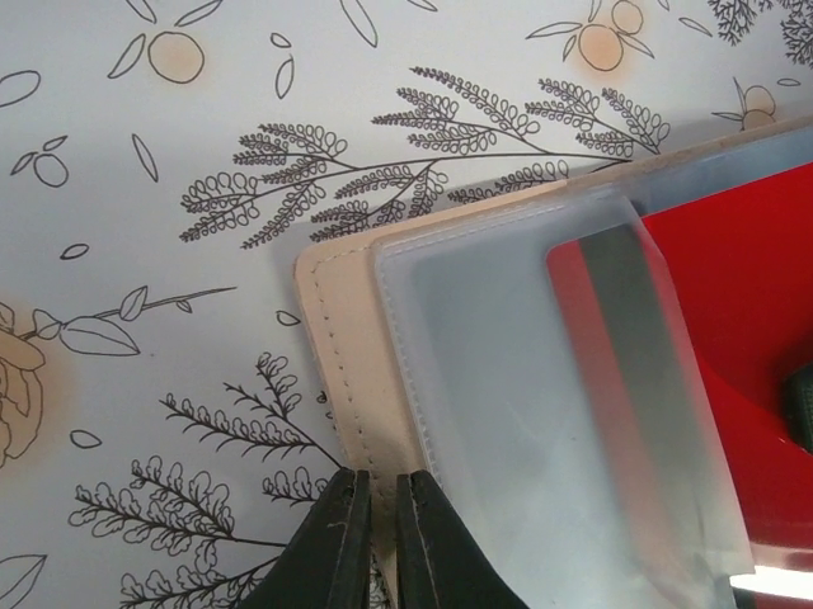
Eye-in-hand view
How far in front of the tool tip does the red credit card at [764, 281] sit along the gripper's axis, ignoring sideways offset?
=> 2.2 centimetres.
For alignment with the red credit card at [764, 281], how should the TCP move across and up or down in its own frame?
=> Right 7.0 centimetres, up 3.2 centimetres.
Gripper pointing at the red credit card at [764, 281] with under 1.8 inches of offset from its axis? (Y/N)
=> N.
